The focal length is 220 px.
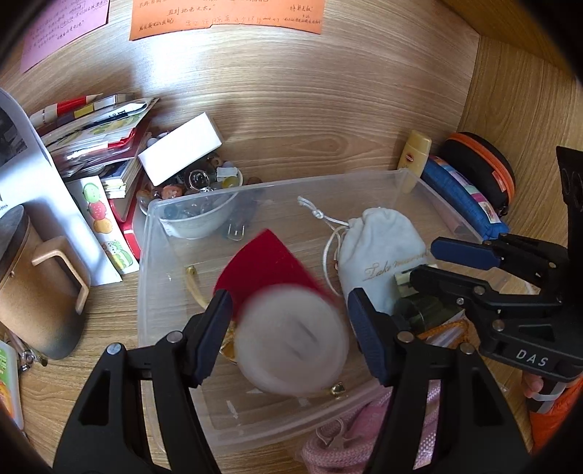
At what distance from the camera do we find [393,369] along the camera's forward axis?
0.06 m

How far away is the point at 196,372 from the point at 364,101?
327mm

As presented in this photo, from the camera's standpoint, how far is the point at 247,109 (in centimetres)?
22.2

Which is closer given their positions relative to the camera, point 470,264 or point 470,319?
point 470,319

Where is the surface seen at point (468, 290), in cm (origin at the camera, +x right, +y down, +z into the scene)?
(9.9, 3.1, 9.4)

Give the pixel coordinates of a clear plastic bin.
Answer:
(171, 219)

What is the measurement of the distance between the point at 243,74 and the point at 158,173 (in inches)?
5.42

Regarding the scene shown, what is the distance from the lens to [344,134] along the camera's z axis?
0.922 ft

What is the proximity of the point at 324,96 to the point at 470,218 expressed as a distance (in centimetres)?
25.2

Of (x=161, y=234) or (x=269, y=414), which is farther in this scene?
(x=161, y=234)

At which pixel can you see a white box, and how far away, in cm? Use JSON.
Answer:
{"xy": [180, 151], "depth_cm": 16.3}

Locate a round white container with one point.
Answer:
(292, 343)

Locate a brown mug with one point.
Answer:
(33,288)

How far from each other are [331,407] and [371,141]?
33.1cm

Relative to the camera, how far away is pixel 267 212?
19.3 cm

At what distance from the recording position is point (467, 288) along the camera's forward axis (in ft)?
0.31

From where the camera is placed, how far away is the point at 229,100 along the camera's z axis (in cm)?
20.8

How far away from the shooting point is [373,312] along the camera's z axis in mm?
89

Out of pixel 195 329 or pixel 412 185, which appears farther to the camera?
pixel 412 185

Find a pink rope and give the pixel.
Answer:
(364, 434)

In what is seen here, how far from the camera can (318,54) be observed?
194 mm

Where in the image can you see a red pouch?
[266,266]

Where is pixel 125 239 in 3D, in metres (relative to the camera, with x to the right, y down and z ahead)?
(-0.146, 0.003, 0.157)
